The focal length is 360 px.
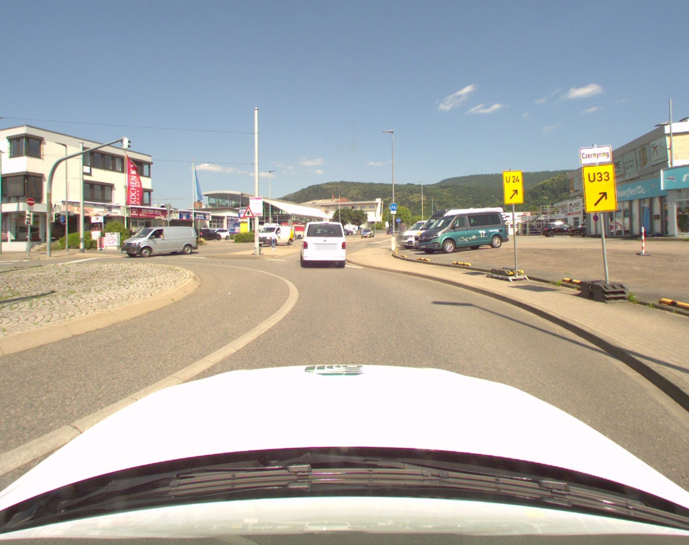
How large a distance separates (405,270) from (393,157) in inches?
647

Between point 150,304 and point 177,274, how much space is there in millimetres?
4020

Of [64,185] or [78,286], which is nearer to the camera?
[78,286]

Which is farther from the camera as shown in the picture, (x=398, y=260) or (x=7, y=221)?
(x=7, y=221)

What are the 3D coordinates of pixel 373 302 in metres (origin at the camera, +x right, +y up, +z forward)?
(0.59, -0.61, 7.73)

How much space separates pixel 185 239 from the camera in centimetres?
2432

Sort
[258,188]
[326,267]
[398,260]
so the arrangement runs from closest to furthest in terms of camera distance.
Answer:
[326,267] < [398,260] < [258,188]

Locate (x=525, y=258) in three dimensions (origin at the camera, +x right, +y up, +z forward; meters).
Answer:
(6.58, 0.55, 13.34)

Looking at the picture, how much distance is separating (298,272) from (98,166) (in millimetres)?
40939

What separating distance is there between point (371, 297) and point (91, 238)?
31854mm

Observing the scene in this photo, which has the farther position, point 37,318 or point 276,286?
point 276,286

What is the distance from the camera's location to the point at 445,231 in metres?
17.9

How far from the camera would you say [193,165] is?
104ft

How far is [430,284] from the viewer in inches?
415

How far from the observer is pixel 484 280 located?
409 inches

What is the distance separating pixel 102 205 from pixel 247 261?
85.5 ft

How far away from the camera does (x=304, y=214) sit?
77.4 meters

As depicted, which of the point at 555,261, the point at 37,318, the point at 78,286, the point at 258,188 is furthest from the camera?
the point at 258,188

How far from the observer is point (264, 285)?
943 centimetres

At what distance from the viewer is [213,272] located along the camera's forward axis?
491 inches

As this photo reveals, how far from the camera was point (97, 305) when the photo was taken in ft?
20.2

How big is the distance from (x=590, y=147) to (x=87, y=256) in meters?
27.4

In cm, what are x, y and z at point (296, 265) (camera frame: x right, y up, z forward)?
(-223, 34, 1612)
